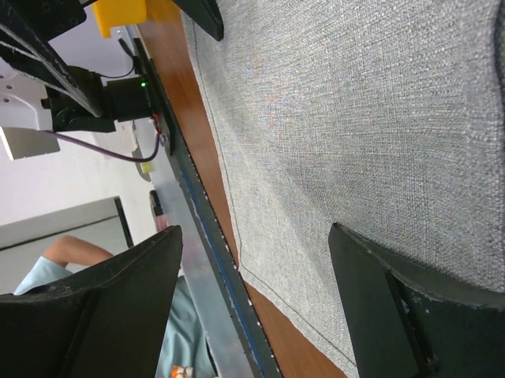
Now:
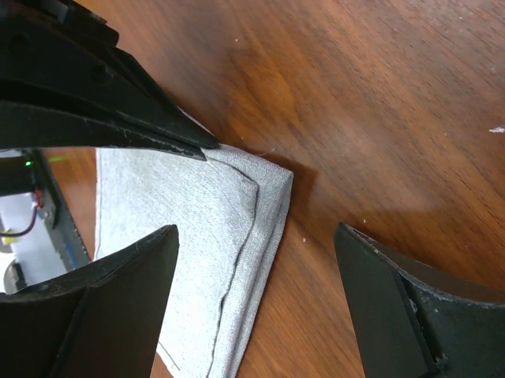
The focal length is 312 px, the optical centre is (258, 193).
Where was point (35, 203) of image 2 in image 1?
[156, 129]
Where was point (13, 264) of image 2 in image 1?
[151, 192]
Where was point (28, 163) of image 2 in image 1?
[143, 84]
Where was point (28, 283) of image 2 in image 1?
[162, 211]
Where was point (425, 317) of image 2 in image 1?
on the gripper
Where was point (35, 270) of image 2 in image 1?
[166, 198]
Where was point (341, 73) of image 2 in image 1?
out of view
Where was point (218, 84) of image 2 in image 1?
out of view
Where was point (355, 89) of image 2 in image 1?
out of view
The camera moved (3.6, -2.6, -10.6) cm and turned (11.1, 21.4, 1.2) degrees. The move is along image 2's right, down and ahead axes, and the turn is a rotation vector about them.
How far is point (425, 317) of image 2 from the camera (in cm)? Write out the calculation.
Same point in image 1: it moves with the camera, so can't triangulate
Estimated depth ~ 6.9 cm
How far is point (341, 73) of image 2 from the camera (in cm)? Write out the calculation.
Same point in image 1: out of view, so can't triangulate
Estimated depth ~ 13.7 cm
